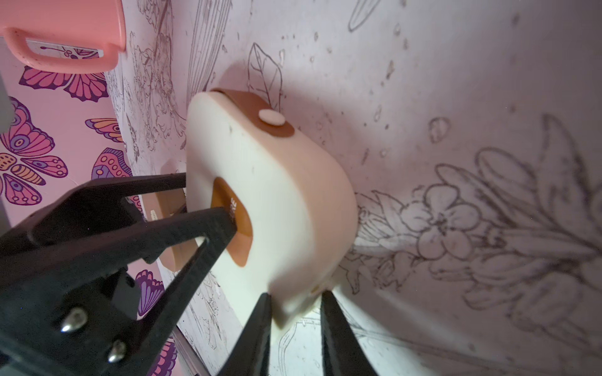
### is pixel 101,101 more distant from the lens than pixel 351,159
yes

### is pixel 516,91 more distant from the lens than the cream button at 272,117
no

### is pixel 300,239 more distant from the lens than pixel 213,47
no

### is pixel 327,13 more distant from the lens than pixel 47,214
no

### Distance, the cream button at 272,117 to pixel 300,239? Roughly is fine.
approximately 51 mm

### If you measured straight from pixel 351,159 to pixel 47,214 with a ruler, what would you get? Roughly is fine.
approximately 148 mm

